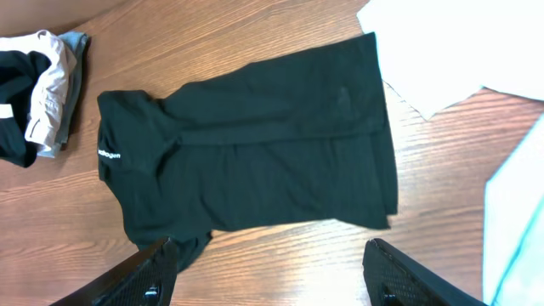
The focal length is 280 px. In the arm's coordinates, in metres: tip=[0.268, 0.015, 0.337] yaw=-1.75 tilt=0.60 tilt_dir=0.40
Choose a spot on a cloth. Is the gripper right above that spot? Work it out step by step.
Cloth: at (259, 150)
Where the gripper would land: (351, 188)
Error right in the picture ≈ -0.154 m
Error up in the picture ≈ 0.063 m
Picture right, in the arm's axes = (cos(yaw), sin(yaw)) = (cos(-1.75), sin(-1.75)) = (-0.178, -0.984)
Picture up, in the arm's axes = (-sin(yaw), cos(yaw)) = (0.984, -0.178)
Move = error right * picture right + error up * picture up = -0.154 * (-0.178, -0.984) + 0.063 * (0.984, -0.178) = (0.089, 0.140) m
New position = tip + move = (0.268, 0.015) + (0.089, 0.140) = (0.357, 0.155) m
Distance to move = sqrt(0.089^2 + 0.140^2) = 0.166 m
Lined up (within 0.02 m)? 0.166 >= 0.02, so no
